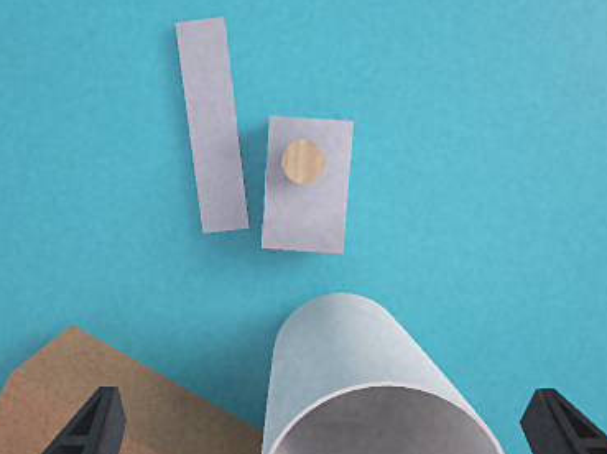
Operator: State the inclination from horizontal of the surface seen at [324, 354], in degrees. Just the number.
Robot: 88
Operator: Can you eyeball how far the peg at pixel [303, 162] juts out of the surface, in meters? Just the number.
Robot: 0.010
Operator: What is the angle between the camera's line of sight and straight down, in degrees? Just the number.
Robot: 8
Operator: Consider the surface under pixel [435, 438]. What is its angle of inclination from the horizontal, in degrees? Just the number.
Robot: 88
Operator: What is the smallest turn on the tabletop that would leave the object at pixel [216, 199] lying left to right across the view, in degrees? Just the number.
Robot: 84
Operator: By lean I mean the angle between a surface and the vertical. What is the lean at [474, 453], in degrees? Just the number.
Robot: 1
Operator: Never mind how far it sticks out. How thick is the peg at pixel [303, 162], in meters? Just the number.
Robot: 0.020
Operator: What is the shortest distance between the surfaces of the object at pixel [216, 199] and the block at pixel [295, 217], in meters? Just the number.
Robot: 0.007
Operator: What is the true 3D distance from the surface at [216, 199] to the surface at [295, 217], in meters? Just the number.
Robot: 0.047
